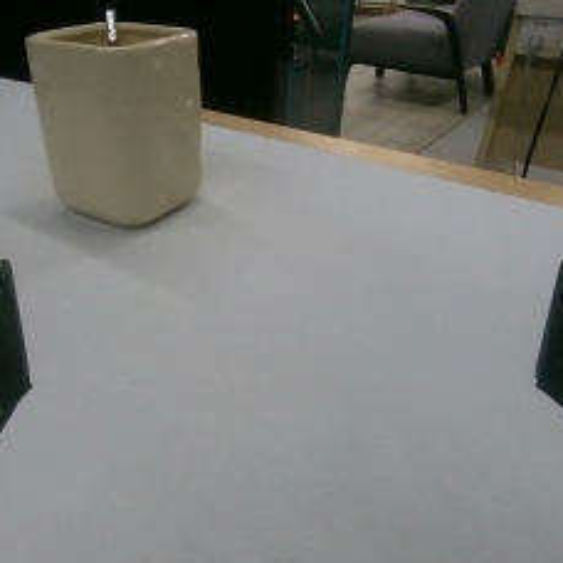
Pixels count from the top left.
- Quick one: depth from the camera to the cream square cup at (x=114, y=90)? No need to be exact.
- 289 mm.
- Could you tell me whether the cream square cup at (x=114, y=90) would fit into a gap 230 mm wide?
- Yes.
